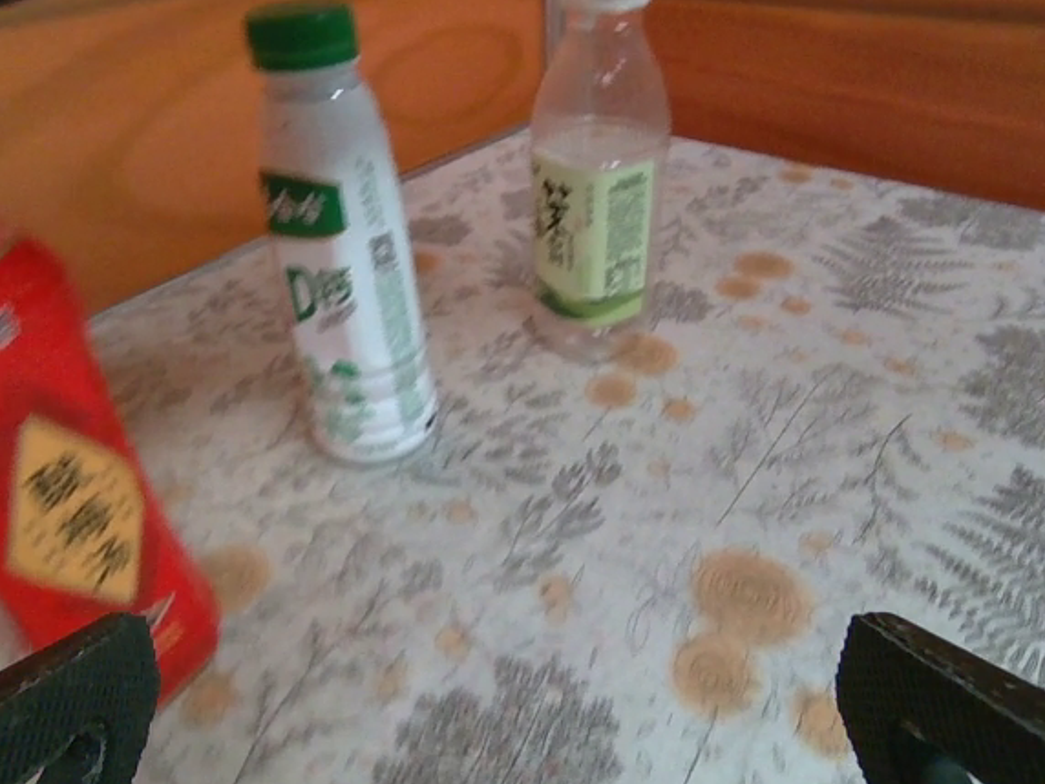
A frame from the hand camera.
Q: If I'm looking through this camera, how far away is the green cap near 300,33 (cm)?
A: 24.4 centimeters
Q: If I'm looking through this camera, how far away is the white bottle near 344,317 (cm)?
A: 29.9 centimeters
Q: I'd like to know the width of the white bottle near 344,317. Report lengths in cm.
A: 5.4 centimeters
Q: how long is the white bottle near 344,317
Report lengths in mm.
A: 196 millimeters
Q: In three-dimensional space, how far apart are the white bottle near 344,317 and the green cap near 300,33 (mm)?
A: 107 millimeters
